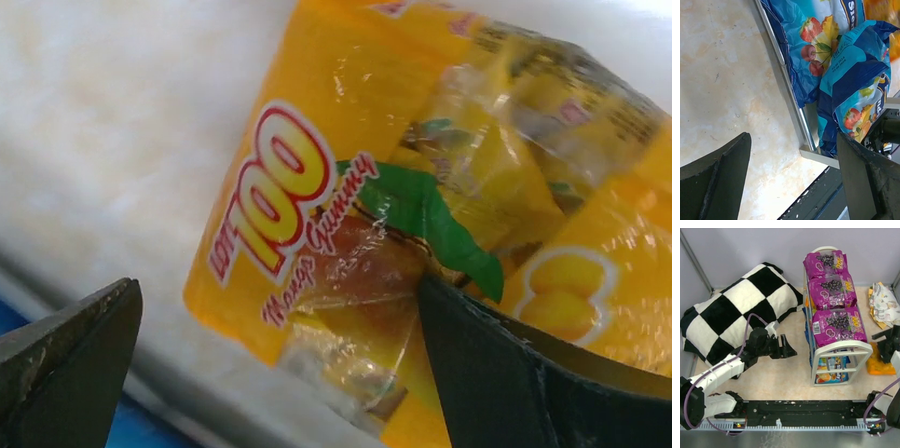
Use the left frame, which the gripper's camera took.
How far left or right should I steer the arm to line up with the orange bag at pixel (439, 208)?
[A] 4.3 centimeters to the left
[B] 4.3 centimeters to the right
B
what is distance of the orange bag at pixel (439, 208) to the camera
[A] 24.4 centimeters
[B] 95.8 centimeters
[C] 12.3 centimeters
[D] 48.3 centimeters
C
